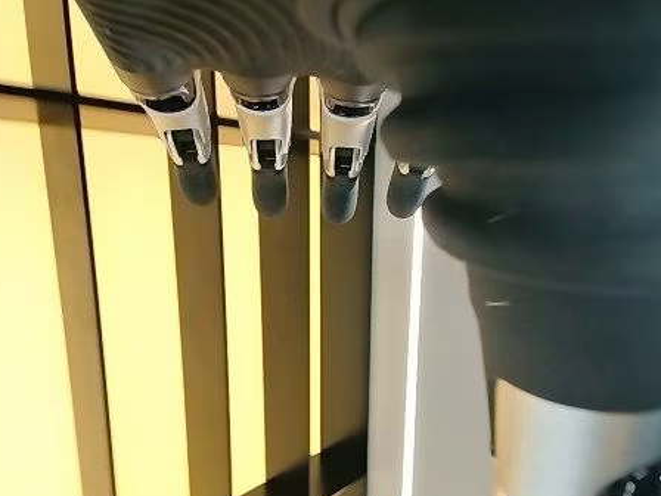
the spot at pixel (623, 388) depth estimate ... 0.069 m
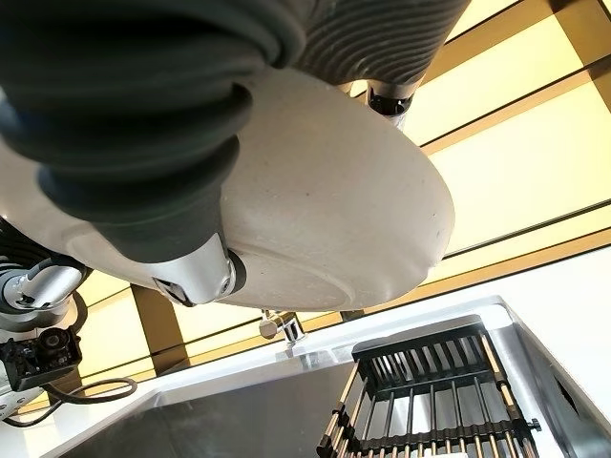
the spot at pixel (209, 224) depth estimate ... 0.086 m
